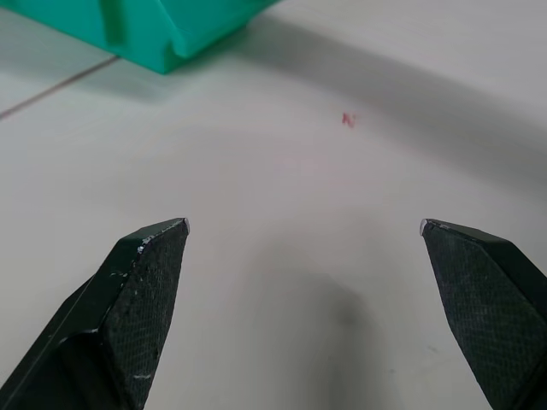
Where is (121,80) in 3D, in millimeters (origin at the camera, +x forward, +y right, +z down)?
(193, -88, -73)

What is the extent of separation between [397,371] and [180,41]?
0.568 feet

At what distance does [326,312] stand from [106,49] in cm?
20.1

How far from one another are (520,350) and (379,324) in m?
0.056

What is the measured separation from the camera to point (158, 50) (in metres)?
0.185

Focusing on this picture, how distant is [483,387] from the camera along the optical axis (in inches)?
2.83

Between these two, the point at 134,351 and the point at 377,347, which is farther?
the point at 377,347

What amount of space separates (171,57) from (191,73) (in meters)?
0.015

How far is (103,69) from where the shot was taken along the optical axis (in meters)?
0.197

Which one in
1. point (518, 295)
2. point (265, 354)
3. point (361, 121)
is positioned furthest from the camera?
point (361, 121)

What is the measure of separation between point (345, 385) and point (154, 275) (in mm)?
68

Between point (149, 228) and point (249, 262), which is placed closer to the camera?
point (149, 228)

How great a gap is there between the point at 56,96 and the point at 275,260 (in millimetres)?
148

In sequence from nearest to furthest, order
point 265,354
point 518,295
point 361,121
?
point 518,295 → point 265,354 → point 361,121

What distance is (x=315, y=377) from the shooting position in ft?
0.340

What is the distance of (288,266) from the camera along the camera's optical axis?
0.124 metres

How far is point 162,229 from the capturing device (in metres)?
0.085

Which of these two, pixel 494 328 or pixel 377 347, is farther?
pixel 377 347

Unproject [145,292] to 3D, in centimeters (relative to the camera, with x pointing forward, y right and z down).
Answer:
(7.0, -2.7, 1.8)

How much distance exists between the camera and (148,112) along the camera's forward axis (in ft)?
0.581

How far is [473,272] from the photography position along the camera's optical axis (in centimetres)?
7.7

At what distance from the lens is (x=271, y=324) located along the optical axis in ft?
0.360

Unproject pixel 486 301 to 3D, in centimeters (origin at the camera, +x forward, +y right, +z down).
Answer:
(7.2, 4.6, 2.1)
